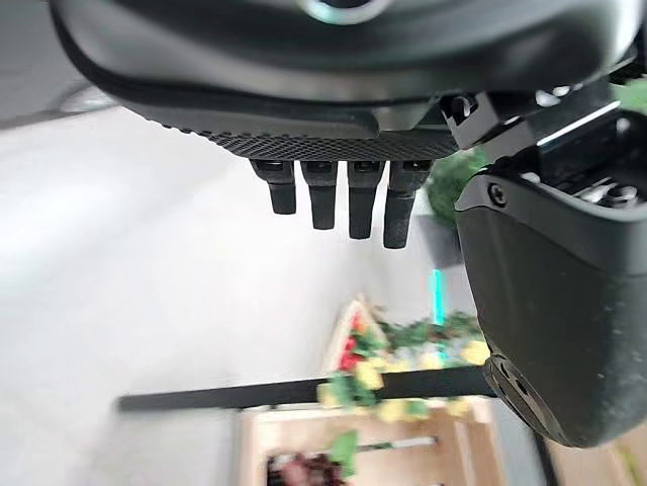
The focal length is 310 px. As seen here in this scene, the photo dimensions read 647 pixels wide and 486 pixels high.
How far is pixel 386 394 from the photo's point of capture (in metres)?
0.372

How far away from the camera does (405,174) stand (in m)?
0.126

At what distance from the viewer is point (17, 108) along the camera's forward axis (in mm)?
380

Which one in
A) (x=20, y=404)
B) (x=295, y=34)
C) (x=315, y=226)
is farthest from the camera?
(x=20, y=404)

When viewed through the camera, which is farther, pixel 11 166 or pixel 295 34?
pixel 11 166

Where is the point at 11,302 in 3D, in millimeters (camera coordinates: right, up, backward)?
(-543, -81, -497)

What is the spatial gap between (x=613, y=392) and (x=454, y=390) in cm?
31.6

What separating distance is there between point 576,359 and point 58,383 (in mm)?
728

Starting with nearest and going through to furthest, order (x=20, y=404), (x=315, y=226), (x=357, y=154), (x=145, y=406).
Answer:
(x=357, y=154)
(x=315, y=226)
(x=20, y=404)
(x=145, y=406)

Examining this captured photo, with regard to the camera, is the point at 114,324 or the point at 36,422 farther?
the point at 114,324

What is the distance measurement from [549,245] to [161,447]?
80.8cm

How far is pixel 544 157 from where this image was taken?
5.5 cm

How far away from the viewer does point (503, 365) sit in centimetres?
8.9

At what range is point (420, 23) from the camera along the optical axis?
42mm

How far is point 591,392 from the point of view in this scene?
2.52 inches

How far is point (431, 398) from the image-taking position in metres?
0.353

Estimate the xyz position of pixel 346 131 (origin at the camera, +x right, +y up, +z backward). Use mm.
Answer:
(1, 24, -61)

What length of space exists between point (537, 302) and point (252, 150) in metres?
0.085

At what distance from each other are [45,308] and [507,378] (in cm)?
72.3

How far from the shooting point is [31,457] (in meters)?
0.459

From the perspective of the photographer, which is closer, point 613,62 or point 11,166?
point 613,62

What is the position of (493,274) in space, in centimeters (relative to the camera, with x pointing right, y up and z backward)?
(3.7, -0.5, -7.4)

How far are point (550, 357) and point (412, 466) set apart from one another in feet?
1.918
